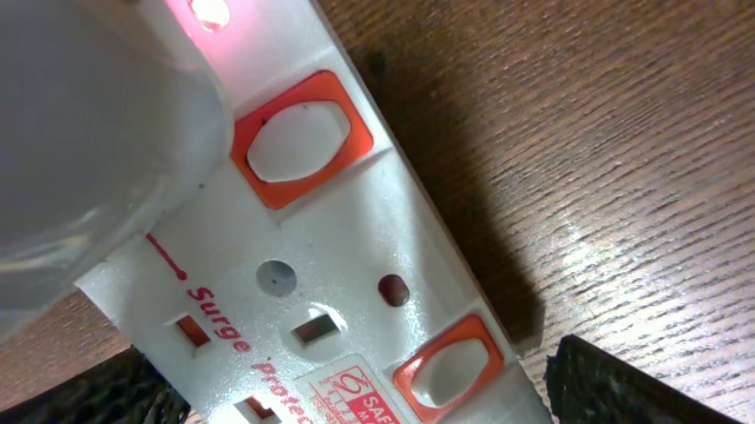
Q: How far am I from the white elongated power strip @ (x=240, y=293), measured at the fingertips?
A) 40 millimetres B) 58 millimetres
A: A
